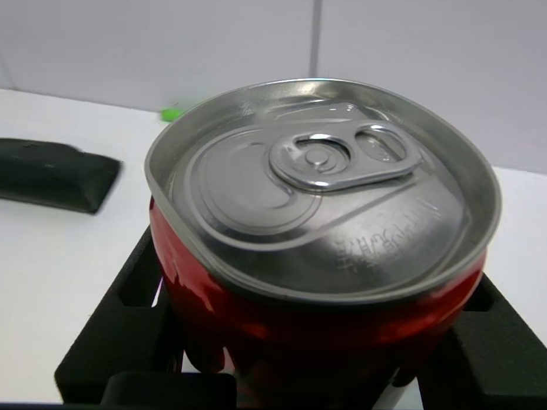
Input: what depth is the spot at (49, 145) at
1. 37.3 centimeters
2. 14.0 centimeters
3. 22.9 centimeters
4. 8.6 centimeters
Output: 1
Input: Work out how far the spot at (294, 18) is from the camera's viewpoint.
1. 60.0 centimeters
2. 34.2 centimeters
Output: 2
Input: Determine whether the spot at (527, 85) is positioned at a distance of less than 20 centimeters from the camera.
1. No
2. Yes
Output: 1
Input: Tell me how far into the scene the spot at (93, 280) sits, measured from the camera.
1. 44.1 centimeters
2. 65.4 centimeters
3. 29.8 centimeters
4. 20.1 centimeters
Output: 3
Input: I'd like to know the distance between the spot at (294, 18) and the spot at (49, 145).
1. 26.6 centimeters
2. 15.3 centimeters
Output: 1
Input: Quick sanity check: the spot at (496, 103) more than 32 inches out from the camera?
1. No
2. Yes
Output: 1
